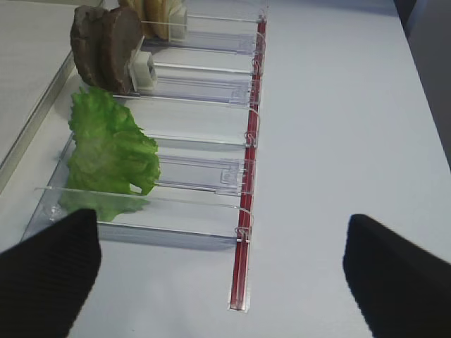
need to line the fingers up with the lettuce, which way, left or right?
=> left
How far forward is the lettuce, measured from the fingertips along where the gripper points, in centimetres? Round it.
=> 15
